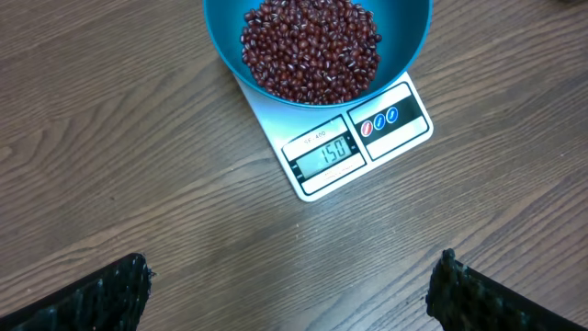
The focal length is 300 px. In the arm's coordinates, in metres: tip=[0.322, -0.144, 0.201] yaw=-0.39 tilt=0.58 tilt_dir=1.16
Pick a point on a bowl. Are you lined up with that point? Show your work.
Bowl: at (223, 41)
Going straight down, the gripper lands at: (291, 225)
Gap right in the picture ≈ -0.054 m
Gap up in the picture ≈ 0.147 m
Picture right, in the arm's axes = (cos(yaw), sin(yaw)) = (cos(-0.39), sin(-0.39)) = (0.925, -0.380)
Picture up, in the arm's axes = (-sin(yaw), cos(yaw)) = (0.380, 0.925)
Move = gap right * picture right + gap up * picture up = -0.054 * (0.925, -0.380) + 0.147 * (0.380, 0.925) = (0.006, 0.156) m
New position = tip + move = (0.322, -0.144) + (0.006, 0.156) = (0.328, 0.012) m
Distance to move = sqrt(0.006^2 + 0.156^2) = 0.156 m
Lined up (within 0.02 m)? 0.156 >= 0.02, so no
